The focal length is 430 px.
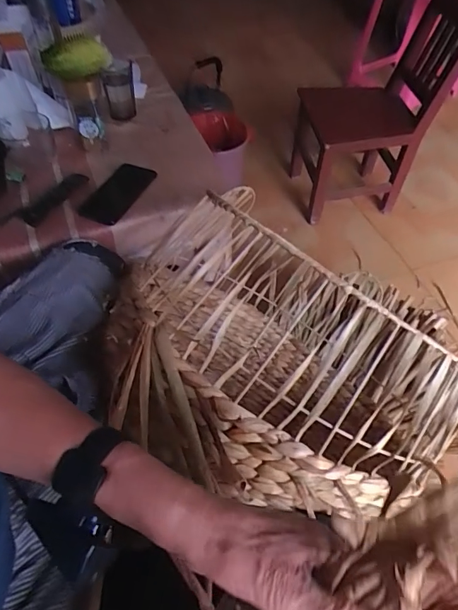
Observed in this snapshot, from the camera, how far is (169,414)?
482 mm

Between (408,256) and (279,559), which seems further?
(408,256)

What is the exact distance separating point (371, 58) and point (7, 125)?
1.646 meters

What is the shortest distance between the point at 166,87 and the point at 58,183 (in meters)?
0.366

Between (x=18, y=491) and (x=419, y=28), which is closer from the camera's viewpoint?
(x=18, y=491)

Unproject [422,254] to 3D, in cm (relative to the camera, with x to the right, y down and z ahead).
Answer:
(63.4, -16.6, 141.6)

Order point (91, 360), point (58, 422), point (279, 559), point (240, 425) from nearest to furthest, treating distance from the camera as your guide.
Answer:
1. point (279, 559)
2. point (58, 422)
3. point (240, 425)
4. point (91, 360)

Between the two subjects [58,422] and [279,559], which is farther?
[58,422]

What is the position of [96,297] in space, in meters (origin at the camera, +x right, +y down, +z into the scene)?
(-0.193, -0.011, 0.630)

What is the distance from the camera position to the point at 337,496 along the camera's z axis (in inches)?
18.78

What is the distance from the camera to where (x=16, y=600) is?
14.20 inches

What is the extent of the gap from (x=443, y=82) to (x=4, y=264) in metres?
1.112

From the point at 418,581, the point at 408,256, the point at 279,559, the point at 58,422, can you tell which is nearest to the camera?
the point at 418,581

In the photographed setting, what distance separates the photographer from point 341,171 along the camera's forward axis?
1488mm

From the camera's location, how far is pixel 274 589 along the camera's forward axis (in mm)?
257

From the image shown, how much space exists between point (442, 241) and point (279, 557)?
1318 mm

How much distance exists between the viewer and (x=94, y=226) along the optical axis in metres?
0.757

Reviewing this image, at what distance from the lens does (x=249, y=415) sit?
18.09 inches

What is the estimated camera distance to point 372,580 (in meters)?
0.260

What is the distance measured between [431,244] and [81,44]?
1.138m

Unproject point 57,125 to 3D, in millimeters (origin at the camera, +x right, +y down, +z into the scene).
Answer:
(-348, -365, 880)

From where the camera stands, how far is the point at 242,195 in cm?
76.4

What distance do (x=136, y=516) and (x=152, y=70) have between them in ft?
3.460
